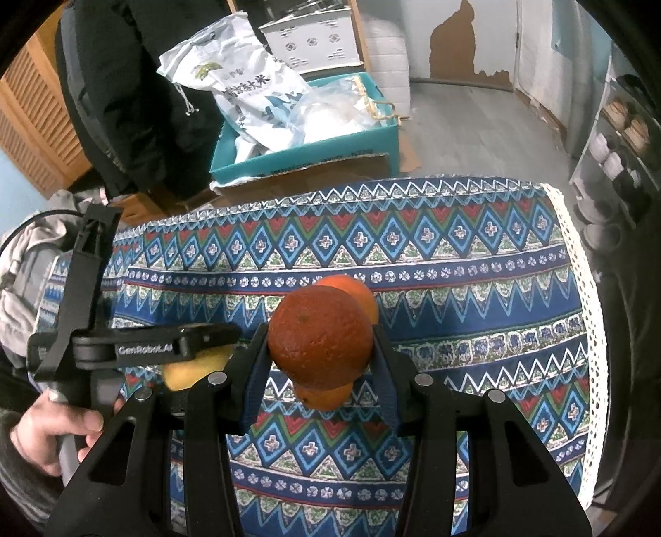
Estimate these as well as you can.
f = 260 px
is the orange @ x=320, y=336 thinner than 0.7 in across No.
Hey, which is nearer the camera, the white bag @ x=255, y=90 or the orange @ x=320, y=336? orange
